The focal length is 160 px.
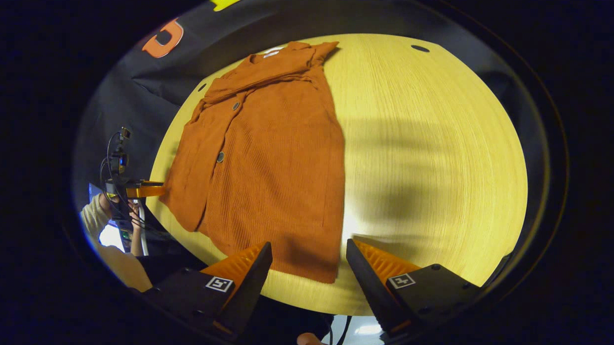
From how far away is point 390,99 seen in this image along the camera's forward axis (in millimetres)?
190

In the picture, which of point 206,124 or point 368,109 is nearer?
point 368,109

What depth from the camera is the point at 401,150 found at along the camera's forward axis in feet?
0.544

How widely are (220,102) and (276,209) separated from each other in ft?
1.185

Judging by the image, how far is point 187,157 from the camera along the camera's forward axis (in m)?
0.312

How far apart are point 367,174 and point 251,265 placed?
0.156 meters

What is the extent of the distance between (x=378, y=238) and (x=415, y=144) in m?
0.133

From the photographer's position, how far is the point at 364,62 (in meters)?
0.232

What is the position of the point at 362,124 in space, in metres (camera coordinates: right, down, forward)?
(0.074, -0.073, 0.195)

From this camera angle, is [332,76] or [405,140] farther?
[332,76]

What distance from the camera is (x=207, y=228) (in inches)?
8.51

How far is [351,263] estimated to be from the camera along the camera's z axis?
12.2 cm

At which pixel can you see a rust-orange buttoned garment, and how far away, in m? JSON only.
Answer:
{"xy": [268, 151], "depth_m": 0.220}

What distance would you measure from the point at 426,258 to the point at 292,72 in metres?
0.387

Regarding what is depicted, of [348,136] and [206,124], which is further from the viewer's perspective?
[206,124]

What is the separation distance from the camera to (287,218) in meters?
0.179

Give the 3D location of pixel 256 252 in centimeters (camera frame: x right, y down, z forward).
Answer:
(-4.4, 7.6, 11.5)

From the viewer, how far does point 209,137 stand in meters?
0.293
